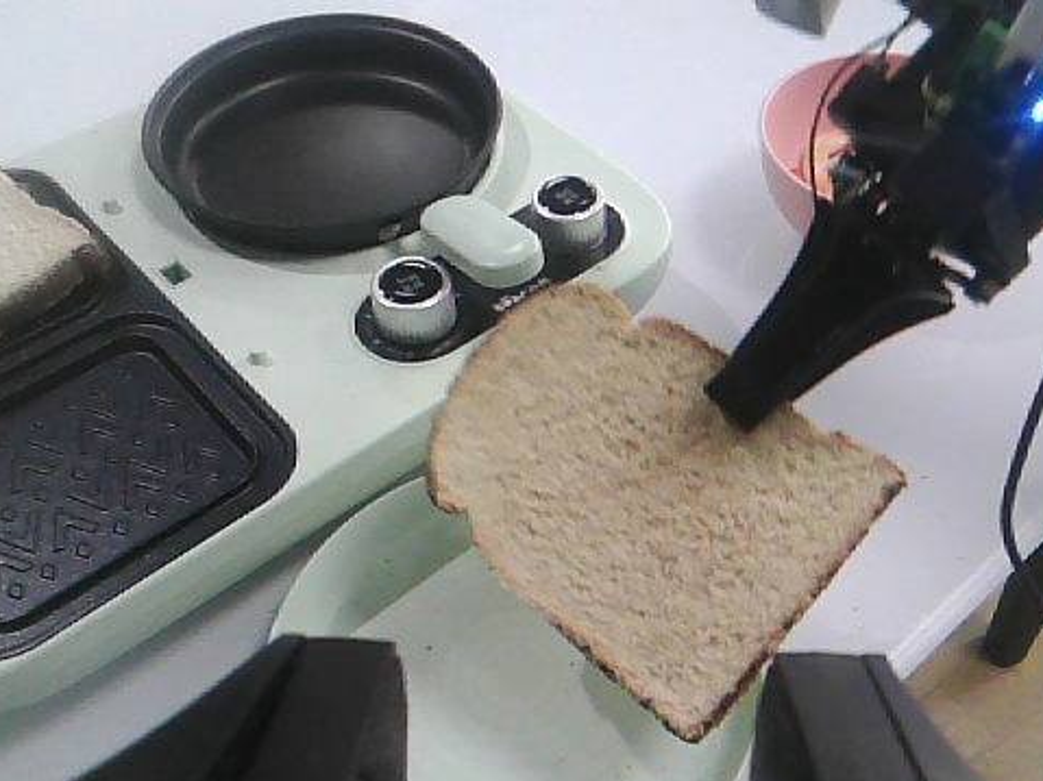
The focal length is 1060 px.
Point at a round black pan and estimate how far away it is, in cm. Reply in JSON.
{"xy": [308, 135], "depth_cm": 53.3}
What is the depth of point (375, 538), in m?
0.439
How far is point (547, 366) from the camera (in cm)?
33.4
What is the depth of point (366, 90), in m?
0.555
